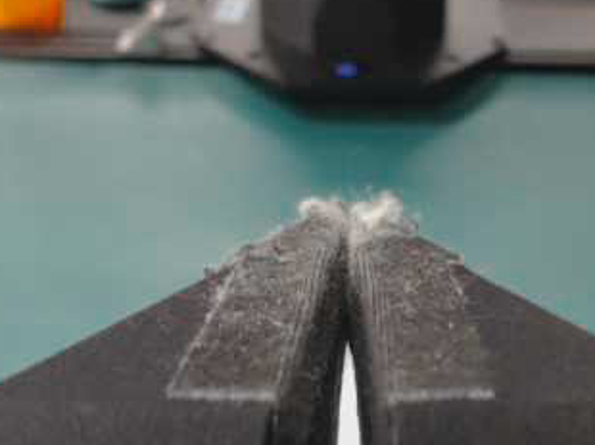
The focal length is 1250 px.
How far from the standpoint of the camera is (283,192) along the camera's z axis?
0.715 metres

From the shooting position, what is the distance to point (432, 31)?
0.782 metres

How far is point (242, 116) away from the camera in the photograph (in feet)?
2.592

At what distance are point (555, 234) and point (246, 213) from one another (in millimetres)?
171

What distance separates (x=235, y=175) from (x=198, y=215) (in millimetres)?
47

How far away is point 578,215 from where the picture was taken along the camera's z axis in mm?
691

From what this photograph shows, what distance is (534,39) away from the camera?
2.834 ft

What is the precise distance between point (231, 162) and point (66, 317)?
0.550ft

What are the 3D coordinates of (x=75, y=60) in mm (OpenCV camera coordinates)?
(-150, -110, 851)

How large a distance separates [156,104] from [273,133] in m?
0.083

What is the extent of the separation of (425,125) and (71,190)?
0.222 metres

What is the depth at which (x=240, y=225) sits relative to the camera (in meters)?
0.685

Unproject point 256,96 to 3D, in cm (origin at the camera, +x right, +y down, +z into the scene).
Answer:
(-2.7, -8.2, 81.3)

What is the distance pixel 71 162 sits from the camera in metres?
0.739

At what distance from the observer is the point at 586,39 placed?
86.5 centimetres

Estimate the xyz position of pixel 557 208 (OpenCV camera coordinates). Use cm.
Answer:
(14.7, -0.8, 69.9)

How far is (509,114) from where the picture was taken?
2.600 feet
